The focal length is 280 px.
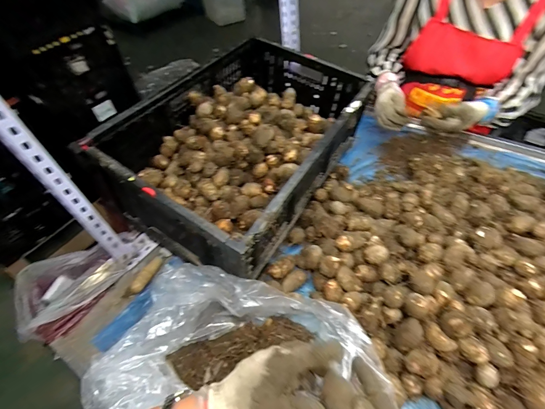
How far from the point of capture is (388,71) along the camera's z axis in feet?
2.81

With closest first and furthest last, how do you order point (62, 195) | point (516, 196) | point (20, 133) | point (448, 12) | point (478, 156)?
point (20, 133)
point (62, 195)
point (516, 196)
point (448, 12)
point (478, 156)

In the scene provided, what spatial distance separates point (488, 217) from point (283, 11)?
28.93 inches

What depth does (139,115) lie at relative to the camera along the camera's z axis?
63.0 centimetres

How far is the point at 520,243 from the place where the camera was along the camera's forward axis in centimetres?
59.3

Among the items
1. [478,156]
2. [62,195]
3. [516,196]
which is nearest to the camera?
[62,195]

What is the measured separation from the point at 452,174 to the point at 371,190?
0.672ft

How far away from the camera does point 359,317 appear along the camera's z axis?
519 mm

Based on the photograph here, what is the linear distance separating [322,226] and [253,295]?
0.739 feet

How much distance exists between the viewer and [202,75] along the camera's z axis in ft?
2.45

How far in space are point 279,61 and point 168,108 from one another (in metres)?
0.38

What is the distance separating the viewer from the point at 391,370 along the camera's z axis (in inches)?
19.60

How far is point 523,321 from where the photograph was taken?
1.553 feet

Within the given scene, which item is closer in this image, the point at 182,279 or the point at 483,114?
the point at 182,279

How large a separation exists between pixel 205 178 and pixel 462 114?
66.9cm

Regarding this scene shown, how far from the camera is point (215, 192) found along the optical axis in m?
0.63

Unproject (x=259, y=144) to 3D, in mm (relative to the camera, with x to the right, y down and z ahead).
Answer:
(-32, -144, 684)

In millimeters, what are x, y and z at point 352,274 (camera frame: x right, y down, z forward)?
(161, 140, 571)

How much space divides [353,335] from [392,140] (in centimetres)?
65.6

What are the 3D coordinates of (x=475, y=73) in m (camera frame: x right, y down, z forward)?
(0.536, -0.347, 0.751)

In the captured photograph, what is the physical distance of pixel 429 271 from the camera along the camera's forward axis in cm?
54.1

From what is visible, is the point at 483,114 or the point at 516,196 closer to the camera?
the point at 516,196
